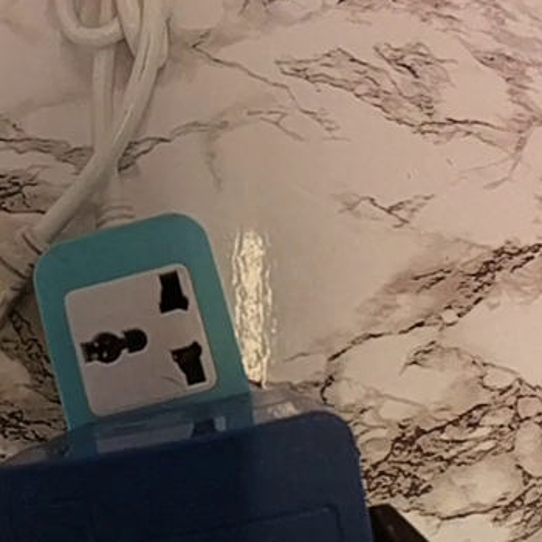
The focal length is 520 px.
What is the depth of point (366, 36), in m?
0.186
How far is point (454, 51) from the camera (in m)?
0.186
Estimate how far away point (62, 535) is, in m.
0.068
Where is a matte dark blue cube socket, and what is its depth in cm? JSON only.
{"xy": [205, 514], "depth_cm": 6.8}
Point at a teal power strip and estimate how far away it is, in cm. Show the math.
Location: (135, 316)
Opposite edges: (48, 342), (224, 299)
Apparent span = sqrt((224 - 48)^2 + (342 - 299)^2) = 181 px
Actual span ≈ 4.7 cm
Depth = focal length * actual span / apparent span = 520 * 4.7 / 181 = 13.5 cm
